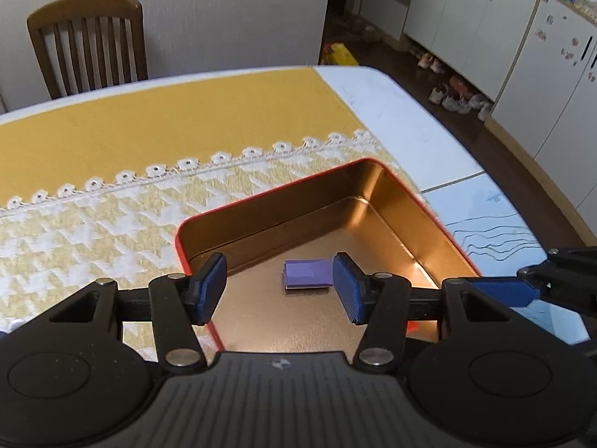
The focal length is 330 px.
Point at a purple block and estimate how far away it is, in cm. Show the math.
Pixel: (301, 274)
Endpoints: (307, 259), (308, 288)
Size in the image = √((308 - 307)² + (288 - 259)²) = 29 px
Actual size ≈ 2.2 cm
Distance = focal length × actual size / size in the image = 330 × 2.2 / 29 = 25.0 cm
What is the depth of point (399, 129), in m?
0.43
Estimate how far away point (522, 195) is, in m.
1.44
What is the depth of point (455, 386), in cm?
4.5
